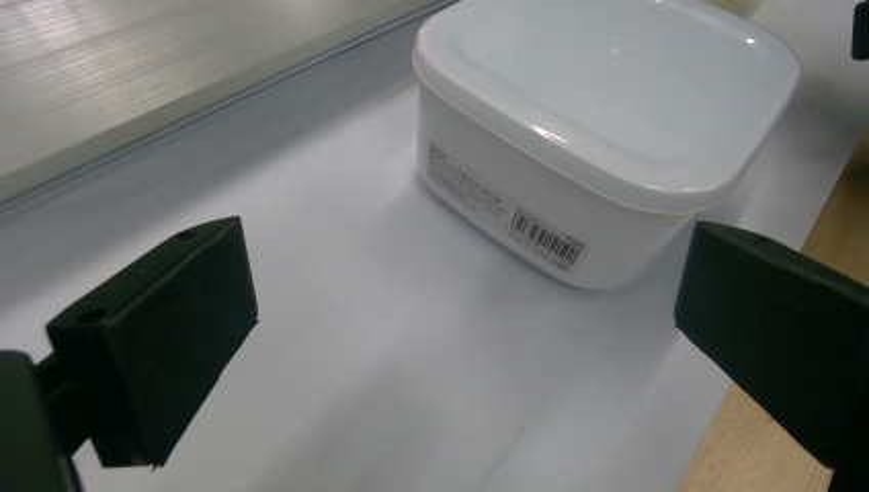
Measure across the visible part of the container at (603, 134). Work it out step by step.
Physical span ≈ 11.2 cm
Opposite edges: (419, 144), (761, 144)
Apparent span = 761 − 419 = 342 px
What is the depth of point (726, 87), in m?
0.152
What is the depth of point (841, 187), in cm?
22.3
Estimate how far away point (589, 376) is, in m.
0.153
